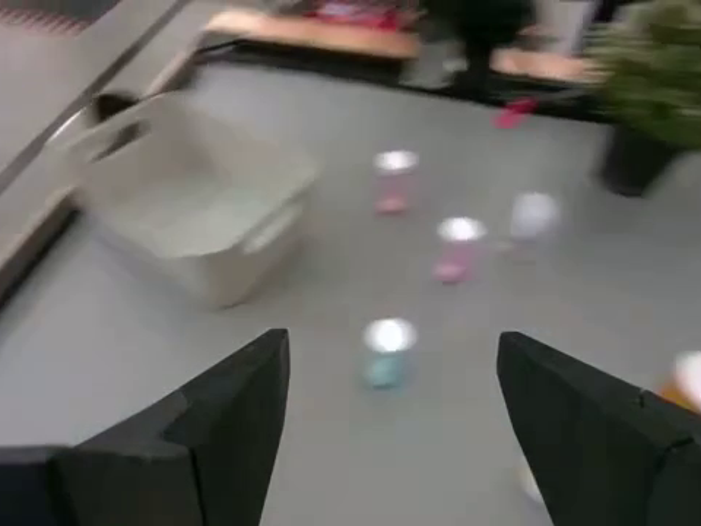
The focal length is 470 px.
Judge whether the spot at pixel (102, 95) lies more than 31 centimeters away from the camera.
a) No
b) Yes
=> b
Measure the straight-line distance from the spot at pixel (34, 306) to the spot at pixel (102, 95).
a) 105 centimeters
b) 26 centimeters
c) 52 centimeters
d) 211 centimeters
=> b
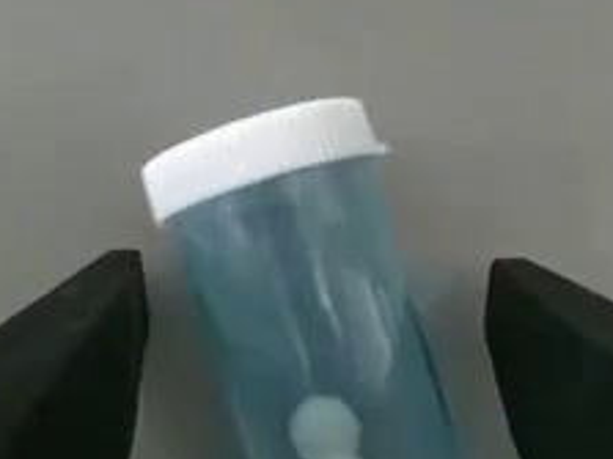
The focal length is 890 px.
Judge whether the spot at pixel (487, 331) lies more than 4 centimeters away from the camera.
a) Yes
b) No
=> a
Measure the straight-line distance from the spot at pixel (487, 331) to the spot at pixel (292, 270).
a) 5 centimeters
b) 3 centimeters
=> b
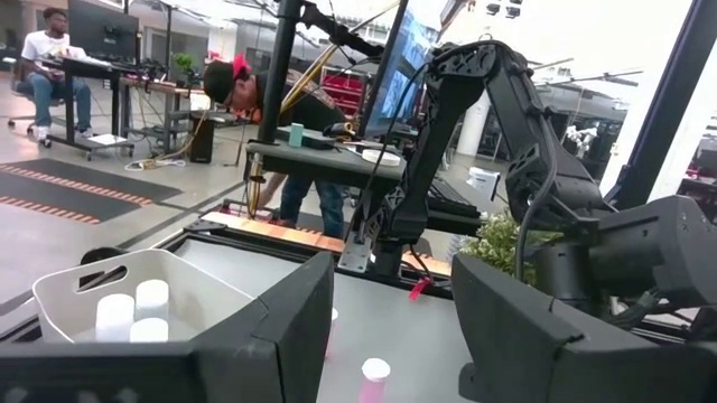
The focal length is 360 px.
Judge whether the spot at pixel (412, 358) lies more than 90 centimeters away from the camera.
a) No
b) Yes
=> a
Measure the straight-line distance from the spot at pixel (331, 24) to the spot at pixel (412, 358).
a) 85 centimeters
b) 21 centimeters
c) 34 centimeters
d) 53 centimeters
=> a
